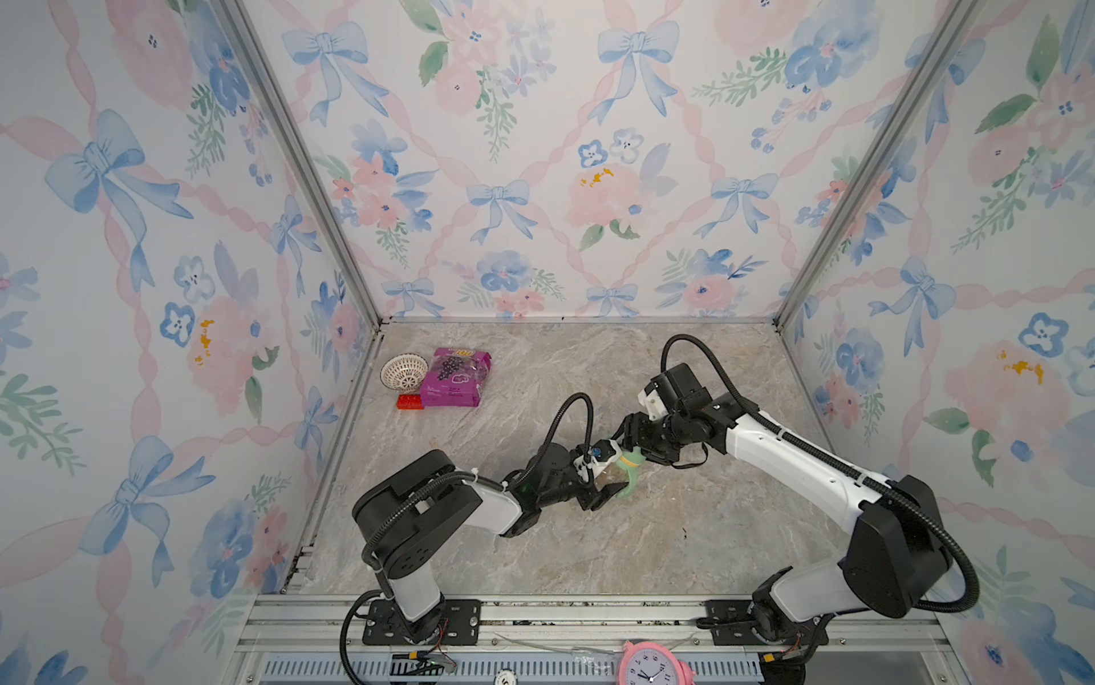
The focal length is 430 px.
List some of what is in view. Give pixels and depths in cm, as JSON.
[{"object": "aluminium base rail", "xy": [523, 639], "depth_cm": 74.7}, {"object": "purple snack bag", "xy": [454, 376], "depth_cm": 102.3}, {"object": "red toy brick", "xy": [404, 401], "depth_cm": 104.2}, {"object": "white mesh basket", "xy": [405, 371], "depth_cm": 109.6}]
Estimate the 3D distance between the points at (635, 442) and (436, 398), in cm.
51.0
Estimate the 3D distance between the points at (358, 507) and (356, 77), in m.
0.780
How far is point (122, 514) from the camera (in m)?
0.528
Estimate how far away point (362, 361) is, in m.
1.201
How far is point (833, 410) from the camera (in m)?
1.063
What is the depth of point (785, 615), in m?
0.637
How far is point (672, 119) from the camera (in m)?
0.861
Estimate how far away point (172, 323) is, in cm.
59.0
